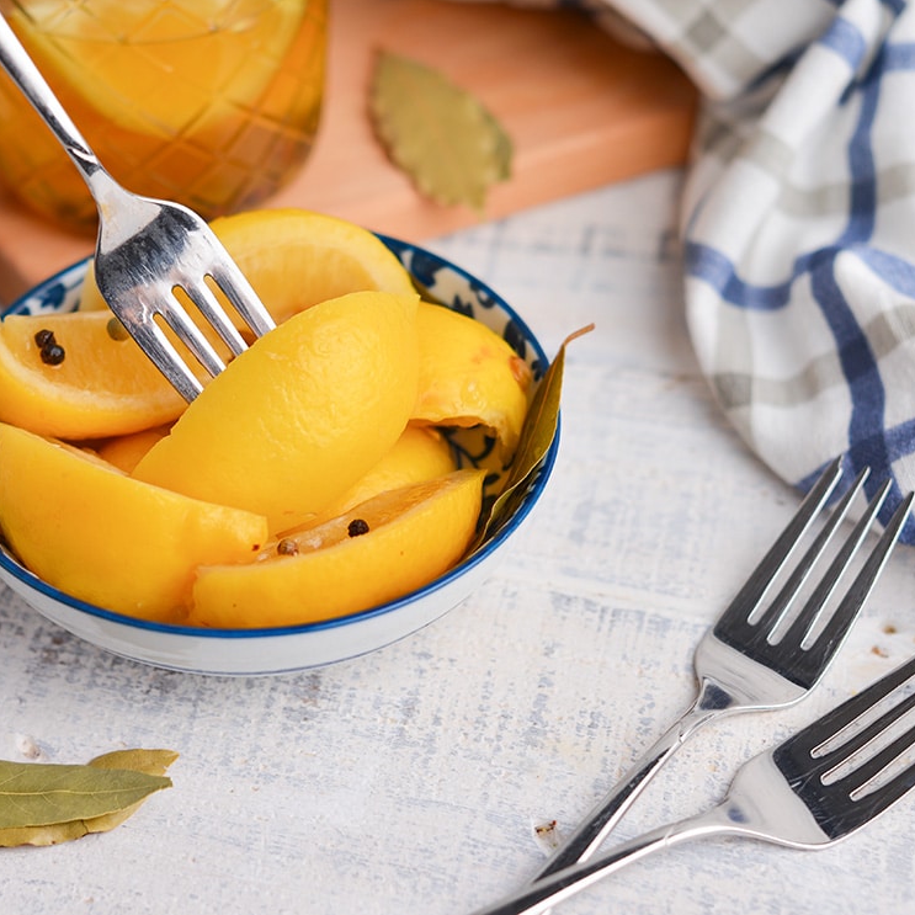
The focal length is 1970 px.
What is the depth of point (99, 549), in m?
0.39
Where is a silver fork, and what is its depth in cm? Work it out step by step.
Location: (759, 642)
Opposite edges: (535, 878), (889, 483)
Size in pixels = sqrt((889 - 535)**2 + (878 - 483)**2) = 530 px
Real size ~ 11.4 cm
Depth = focal length * real size / size in pixels = 1970 * 11.4 / 530 = 42.4 cm
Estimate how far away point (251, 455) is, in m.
0.39
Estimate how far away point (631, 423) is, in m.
0.49
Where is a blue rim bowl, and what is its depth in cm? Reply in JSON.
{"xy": [217, 639], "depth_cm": 38.2}
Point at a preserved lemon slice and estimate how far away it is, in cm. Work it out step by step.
Location: (299, 260)
Opposite edges: (86, 277), (397, 260)
Size in pixels = sqrt((397 - 86)**2 + (277 - 260)**2) = 311 px
Real size ~ 6.9 cm
Depth = focal length * real size / size in pixels = 1970 * 6.9 / 311 = 43.7 cm
